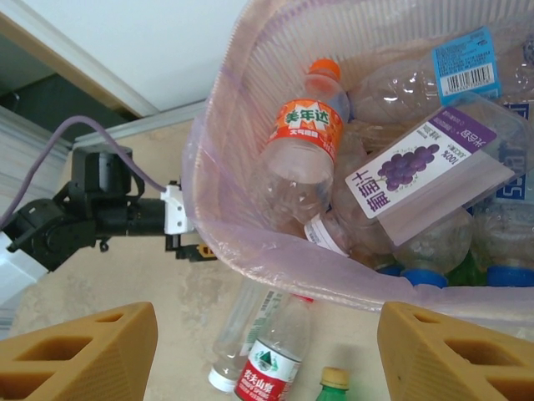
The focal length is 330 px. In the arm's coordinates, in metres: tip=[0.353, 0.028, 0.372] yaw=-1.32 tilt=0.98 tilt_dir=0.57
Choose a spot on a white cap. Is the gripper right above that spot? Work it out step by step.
White cap: at (222, 381)
Where the gripper would land: (398, 344)
Error right in the image ~ -0.215 m
Error up in the image ~ -0.043 m
Image right, in the arm's axes = (cos(yaw), sin(yaw)) = (cos(-1.32), sin(-1.32)) = (0.248, -0.969)
Image up, in the arm's axes = (-sin(yaw), cos(yaw)) = (0.969, 0.248)
Move = error right * image right + error up * image up = -0.215 * (0.248, -0.969) + (-0.043) * (0.969, 0.248) = (-0.095, 0.198) m
Goal = tip + move = (0.353, 0.028) + (-0.095, 0.198) = (0.258, 0.226) m
Length of the move = sqrt((-0.095)**2 + 0.198**2) = 0.220 m
Lined up (within 0.02 m)? 0.220 >= 0.02, so no
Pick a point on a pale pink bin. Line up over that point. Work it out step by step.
Pale pink bin: at (275, 242)
Where the gripper would land: (398, 344)
Error right in the image ~ -0.029 m
Error up in the image ~ 0.046 m
Image right, in the arm's axes = (cos(yaw), sin(yaw)) = (cos(-1.32), sin(-1.32)) = (0.248, -0.969)
Image up, in the arm's axes = (-sin(yaw), cos(yaw)) = (0.969, 0.248)
Move = error right * image right + error up * image up = -0.029 * (0.248, -0.969) + 0.046 * (0.969, 0.248) = (0.037, 0.040) m
Goal = tip + move = (0.353, 0.028) + (0.037, 0.040) = (0.390, 0.068) m
Length of the move = sqrt(0.037**2 + 0.040**2) = 0.054 m
Lined up to begin with (within 0.02 m)? 0.054 >= 0.02, so no
